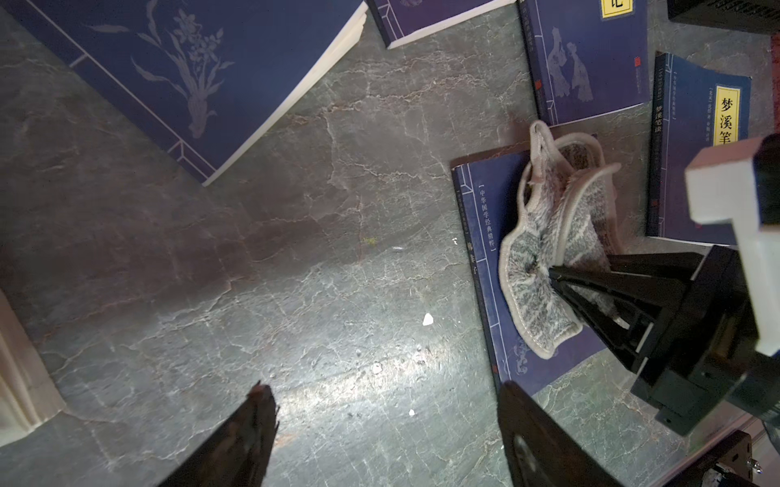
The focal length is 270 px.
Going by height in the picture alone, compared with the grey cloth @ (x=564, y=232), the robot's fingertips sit lower.
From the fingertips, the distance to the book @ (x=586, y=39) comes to 320 millimeters.
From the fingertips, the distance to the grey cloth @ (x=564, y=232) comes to 170 millimeters.
